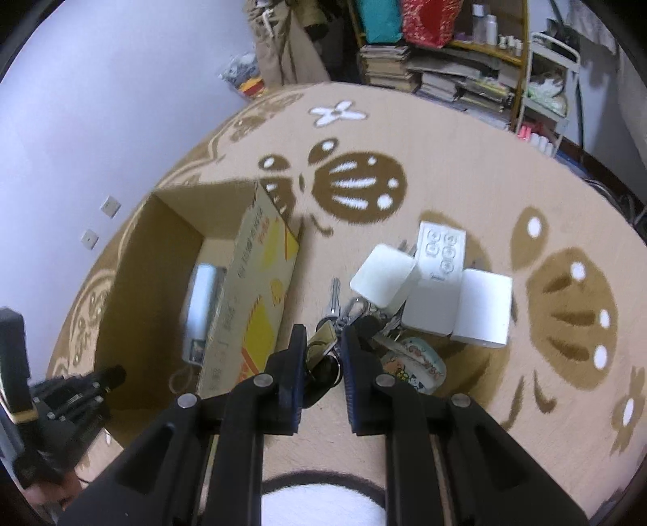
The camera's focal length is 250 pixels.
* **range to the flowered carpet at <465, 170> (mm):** 258
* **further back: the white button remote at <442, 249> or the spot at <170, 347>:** spot at <170, 347>
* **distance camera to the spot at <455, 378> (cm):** 18.2
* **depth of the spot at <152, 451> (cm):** 4.2
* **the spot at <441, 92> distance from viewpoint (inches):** 29.5
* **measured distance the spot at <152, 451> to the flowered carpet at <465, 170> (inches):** 14.0
